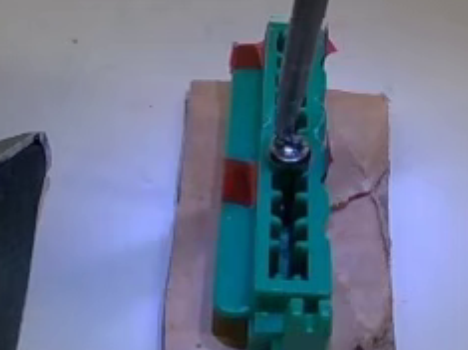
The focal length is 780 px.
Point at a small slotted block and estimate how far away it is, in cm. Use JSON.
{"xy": [273, 271], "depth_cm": 8.7}
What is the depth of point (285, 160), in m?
0.093
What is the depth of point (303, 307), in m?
0.083
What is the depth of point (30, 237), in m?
0.096
